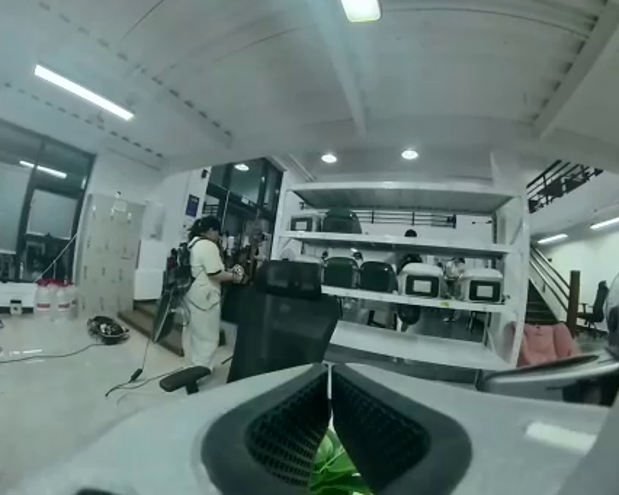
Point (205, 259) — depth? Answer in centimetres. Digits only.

178.9

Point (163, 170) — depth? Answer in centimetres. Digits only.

390.0

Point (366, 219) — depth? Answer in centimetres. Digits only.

714.9

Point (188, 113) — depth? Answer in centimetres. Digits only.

233.4

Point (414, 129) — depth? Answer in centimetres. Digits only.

213.8

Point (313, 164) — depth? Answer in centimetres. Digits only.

758.7

